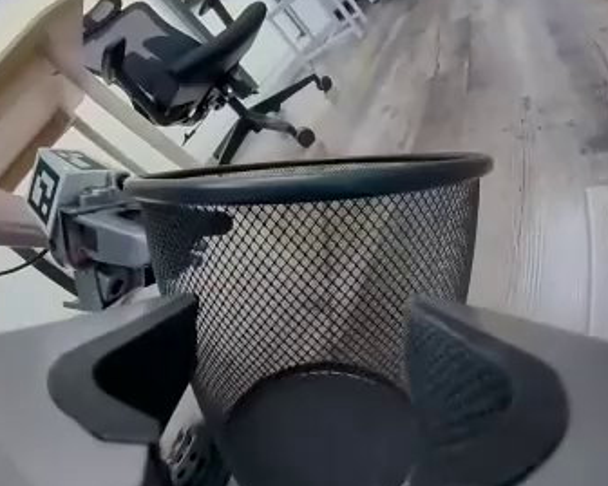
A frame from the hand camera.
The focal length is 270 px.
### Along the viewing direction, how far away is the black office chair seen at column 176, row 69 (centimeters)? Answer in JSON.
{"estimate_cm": 60.5}

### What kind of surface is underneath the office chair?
A wood-look floor

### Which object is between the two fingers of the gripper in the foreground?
A black wire mesh basket

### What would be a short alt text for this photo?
Robot gripper at a black mesh bin

